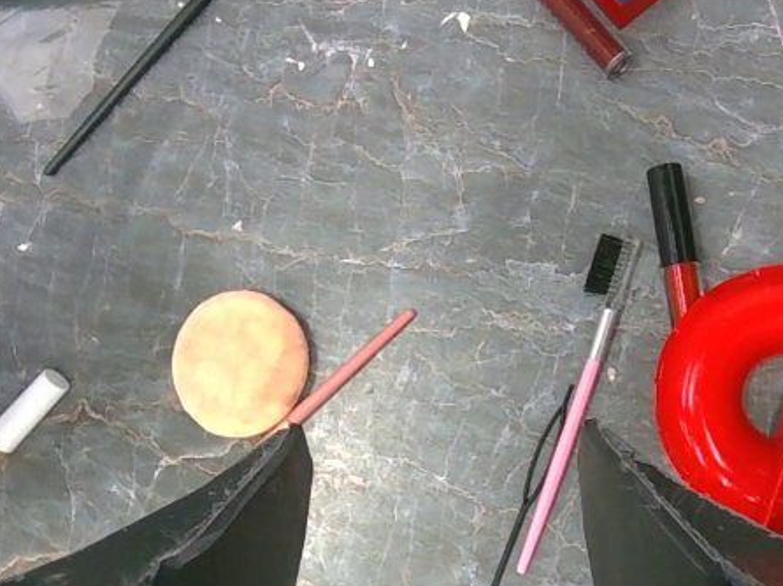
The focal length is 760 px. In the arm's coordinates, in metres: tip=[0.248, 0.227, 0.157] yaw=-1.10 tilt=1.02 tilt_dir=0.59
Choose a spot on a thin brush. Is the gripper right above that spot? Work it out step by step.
Thin brush: pixel (617, 251)
Going straight down, the gripper lands at: (520, 448)
Gap right in the picture ≈ 0.039 m
Gap up in the picture ≈ 0.074 m
Picture right, in the arm's axes = (cos(yaw), sin(yaw)) = (cos(-1.10), sin(-1.10)) = (0.454, -0.891)
Picture up, in the arm's axes = (-sin(yaw), cos(yaw)) = (0.891, 0.454)
Move = gap right · picture right + gap up · picture up = 0.039 · (0.454, -0.891) + 0.074 · (0.891, 0.454) = (0.084, -0.001) m
Target = tip + move = (0.248, 0.227) + (0.084, -0.001) = (0.332, 0.226) m
Length of the move = √(0.084² + (-0.001)²) = 0.084 m
Lined up (within 0.02 m)? 0.084 ≥ 0.02, so no
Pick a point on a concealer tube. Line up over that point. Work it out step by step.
Concealer tube: pixel (43, 395)
Going straight down, the gripper lands at: (520, 448)
Gap right in the picture ≈ -0.205 m
Gap up in the picture ≈ 0.022 m
Picture right, in the arm's axes = (cos(yaw), sin(yaw)) = (cos(-1.10), sin(-1.10)) = (0.454, -0.891)
Picture up, in the arm's axes = (-sin(yaw), cos(yaw)) = (0.891, 0.454)
Move = gap right · picture right + gap up · picture up = -0.205 · (0.454, -0.891) + 0.022 · (0.891, 0.454) = (-0.073, 0.193) m
Target = tip + move = (0.248, 0.227) + (-0.073, 0.193) = (0.175, 0.420) m
Length of the move = √((-0.073)² + 0.193²) = 0.206 m
Lined up already (within 0.02 m)? 0.206 ≥ 0.02, so no
